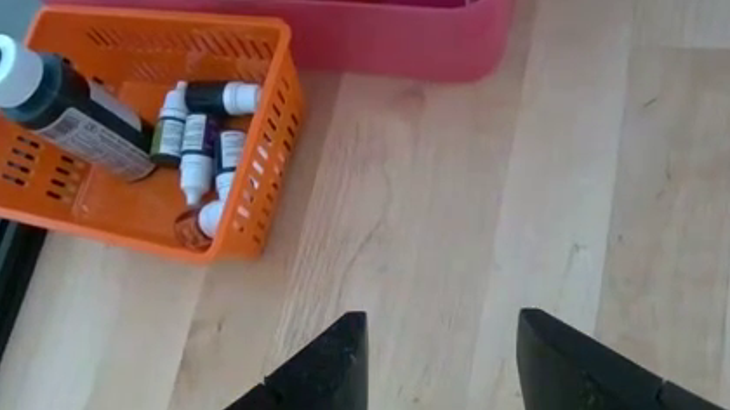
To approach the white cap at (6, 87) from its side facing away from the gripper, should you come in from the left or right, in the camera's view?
Left
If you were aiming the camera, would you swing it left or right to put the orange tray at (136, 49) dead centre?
Left
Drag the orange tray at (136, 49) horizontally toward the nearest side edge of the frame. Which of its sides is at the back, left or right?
Right
